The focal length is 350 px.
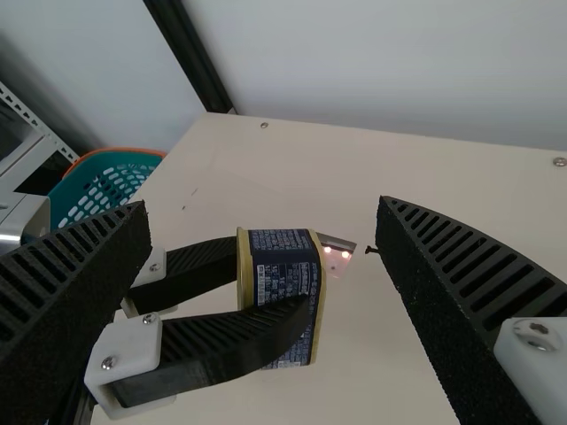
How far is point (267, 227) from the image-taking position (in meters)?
0.51

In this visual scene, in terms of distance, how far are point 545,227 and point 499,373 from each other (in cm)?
40.4

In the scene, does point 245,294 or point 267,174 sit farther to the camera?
point 267,174

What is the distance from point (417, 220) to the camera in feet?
0.33

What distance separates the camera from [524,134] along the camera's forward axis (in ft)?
1.56

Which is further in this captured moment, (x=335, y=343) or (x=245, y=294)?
(x=335, y=343)

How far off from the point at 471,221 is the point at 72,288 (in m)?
0.43

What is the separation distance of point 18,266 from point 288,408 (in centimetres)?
34.0

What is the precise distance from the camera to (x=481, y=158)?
1.502ft

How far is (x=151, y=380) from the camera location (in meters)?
0.16

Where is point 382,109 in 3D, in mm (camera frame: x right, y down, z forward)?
(159, -167, 564)

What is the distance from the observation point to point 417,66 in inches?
18.98

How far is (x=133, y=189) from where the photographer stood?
944 millimetres

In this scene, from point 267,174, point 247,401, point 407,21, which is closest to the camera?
point 247,401

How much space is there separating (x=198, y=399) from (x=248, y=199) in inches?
11.22

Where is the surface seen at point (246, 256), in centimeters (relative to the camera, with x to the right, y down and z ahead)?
(-2.1, 2.5, 19.6)

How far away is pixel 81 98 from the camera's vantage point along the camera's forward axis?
105.6 cm

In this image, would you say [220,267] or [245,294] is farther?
[220,267]

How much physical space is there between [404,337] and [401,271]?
293 millimetres

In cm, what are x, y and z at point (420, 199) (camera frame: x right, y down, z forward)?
(17.6, -1.6, 45.0)

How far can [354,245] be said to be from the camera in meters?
0.44

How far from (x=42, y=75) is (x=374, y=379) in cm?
124.4

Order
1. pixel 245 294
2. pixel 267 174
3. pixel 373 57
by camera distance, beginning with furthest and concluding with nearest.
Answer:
1. pixel 267 174
2. pixel 373 57
3. pixel 245 294
